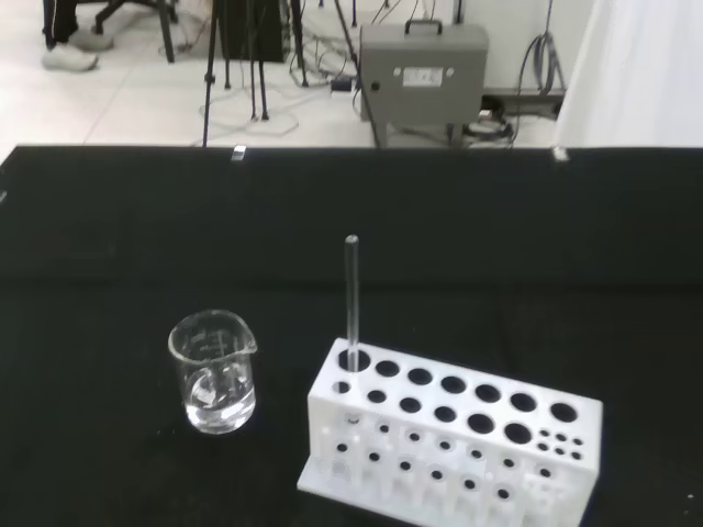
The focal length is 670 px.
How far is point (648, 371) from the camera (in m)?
0.688
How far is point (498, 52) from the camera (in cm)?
269.1
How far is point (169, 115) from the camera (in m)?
2.810
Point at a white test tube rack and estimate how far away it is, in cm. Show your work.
Pixel: (461, 433)
Opposite edges: (308, 413), (595, 484)
Size in pixels = √((595 − 308)² + (484 − 413)²) = 296 px
True size ≈ 22.7 cm
Depth = focal length × true size ÷ size in pixels = 670 × 22.7 ÷ 296 = 51.4 cm
